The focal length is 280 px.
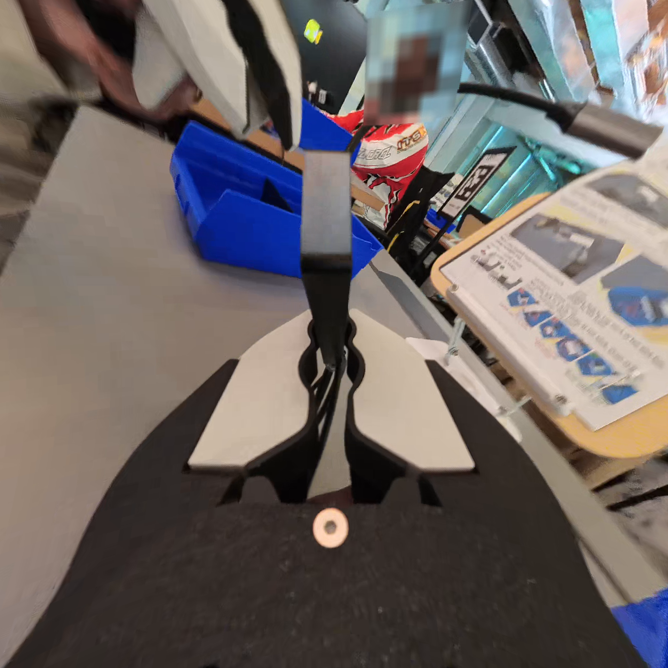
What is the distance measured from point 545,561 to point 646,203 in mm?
548

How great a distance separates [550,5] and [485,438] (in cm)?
495.6

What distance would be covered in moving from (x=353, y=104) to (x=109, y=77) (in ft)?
16.015

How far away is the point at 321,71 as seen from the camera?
3.279 metres

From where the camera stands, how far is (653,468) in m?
1.617

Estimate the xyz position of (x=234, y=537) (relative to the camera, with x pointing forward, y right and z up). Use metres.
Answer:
(0.048, -0.017, -0.035)

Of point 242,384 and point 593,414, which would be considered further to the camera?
point 593,414

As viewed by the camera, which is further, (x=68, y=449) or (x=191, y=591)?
(x=68, y=449)

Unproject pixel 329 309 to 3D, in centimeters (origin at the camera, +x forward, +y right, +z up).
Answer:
(8.3, -0.1, 0.7)

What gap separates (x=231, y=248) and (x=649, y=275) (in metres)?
0.517

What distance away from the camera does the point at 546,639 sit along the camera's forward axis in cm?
3.8

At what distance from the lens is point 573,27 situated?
10.420 feet

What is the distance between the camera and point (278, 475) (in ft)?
0.226

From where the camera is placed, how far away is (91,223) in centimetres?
30.5

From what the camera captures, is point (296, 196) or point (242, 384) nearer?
point (242, 384)

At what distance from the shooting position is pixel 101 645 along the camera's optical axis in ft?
0.123

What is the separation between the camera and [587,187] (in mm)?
411

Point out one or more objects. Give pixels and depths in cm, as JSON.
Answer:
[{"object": "white sheet", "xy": [564, 289], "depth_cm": 37.0}, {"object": "red-and-white bag", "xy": [390, 155], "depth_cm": 115.7}, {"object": "black-and-white coded sign", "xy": [473, 181], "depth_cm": 116.6}]
